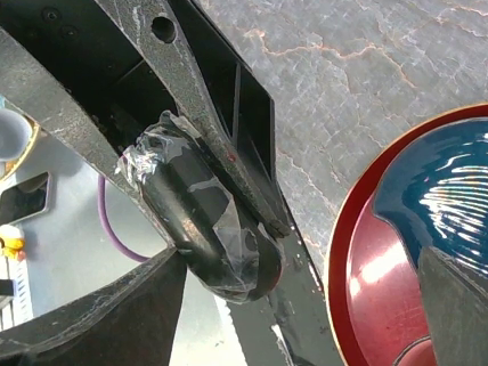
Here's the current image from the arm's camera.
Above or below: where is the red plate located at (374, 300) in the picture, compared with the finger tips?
below
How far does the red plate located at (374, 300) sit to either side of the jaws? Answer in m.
right by 0.066 meters
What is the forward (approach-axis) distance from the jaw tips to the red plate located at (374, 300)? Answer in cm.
11.7 centimeters
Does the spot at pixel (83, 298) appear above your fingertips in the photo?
no
